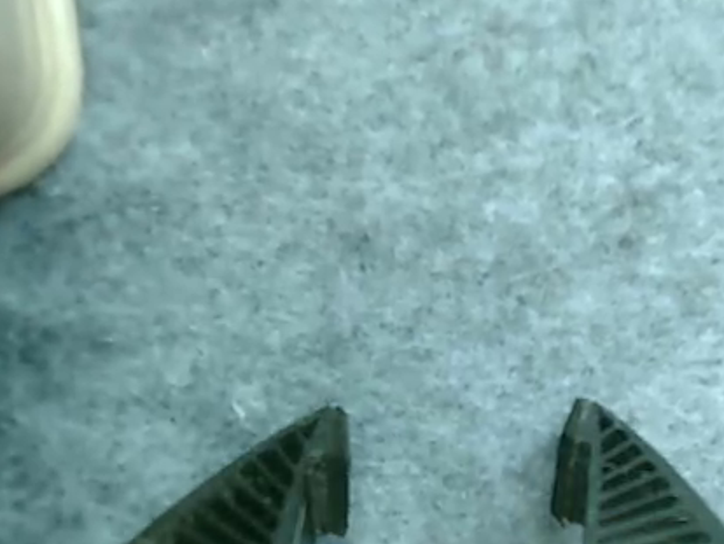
**Guess how far the spot at (67, 214) is from the lens. In centimeters, please. Reply in plain English.**
Looks like 13.6cm.

**Say whether the spot at (181, 37) is located less than 6cm from the camera that shot this. Answer yes or no.**
No

**Checking: how far is the spot at (674, 104) from the spot at (181, 37)? In centimeters, please. Reply in plain English.**
It comes to 8.9cm.

**What is the depth value of the spot at (562, 289)? In centimeters, please. Reply in plain English.**
Close to 13.7cm.

**Give the depth of the spot at (408, 109) relative to the camera. In centimeters, please. Reply in plain English.**
It's roughly 14.0cm from the lens.

**What's the camera's distance to the spot at (446, 86)? In centimeters, please. Reply in plain English.**
About 14.1cm.

**please estimate depth for the spot at (628, 203)
In centimeters, please. Reply in plain English.**
I'd say 14.0cm.

**What depth would a depth sensor at the camera report for the spot at (674, 104)? In centimeters, please. Reply in plain English.**
Approximately 14.1cm.

